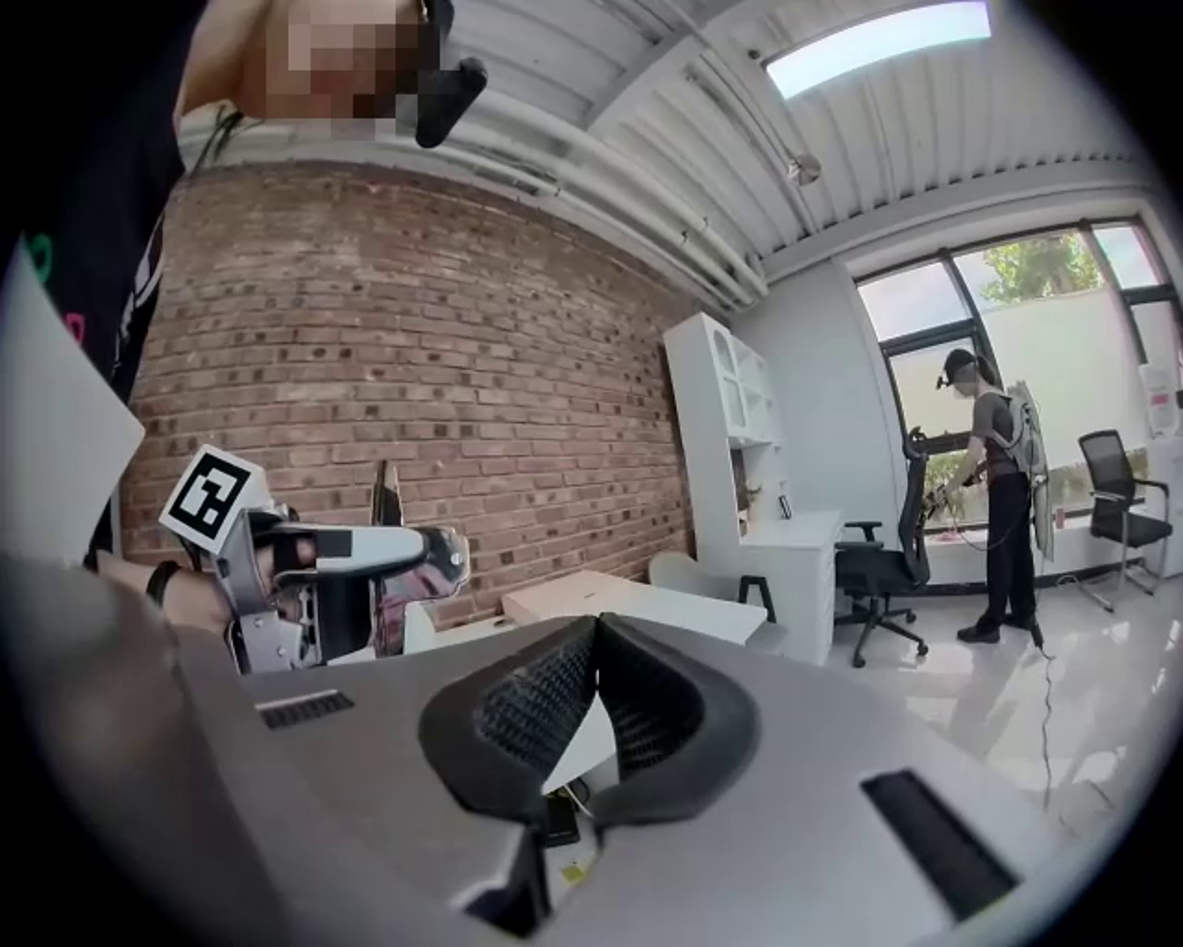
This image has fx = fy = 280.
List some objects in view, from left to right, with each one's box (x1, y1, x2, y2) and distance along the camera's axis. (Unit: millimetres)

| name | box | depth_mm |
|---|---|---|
| white desk | [503, 572, 767, 644] | 789 |
| white chair | [649, 551, 791, 657] | 1199 |
| white shelf cabinet | [664, 314, 841, 664] | 1281 |
| white desk | [701, 510, 843, 666] | 1000 |

